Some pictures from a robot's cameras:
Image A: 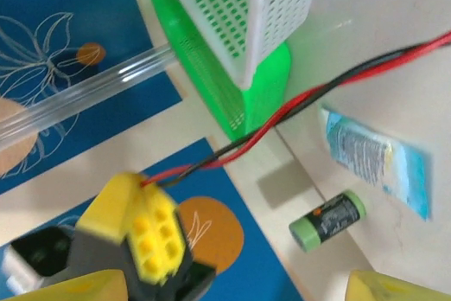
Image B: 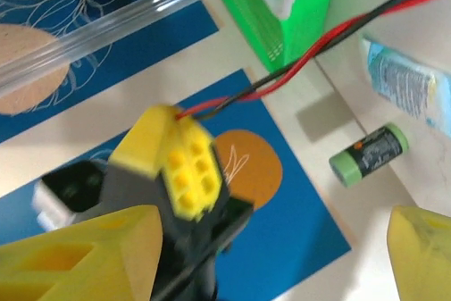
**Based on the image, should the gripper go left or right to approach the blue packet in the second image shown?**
Right

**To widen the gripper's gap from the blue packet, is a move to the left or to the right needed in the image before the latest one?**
Left

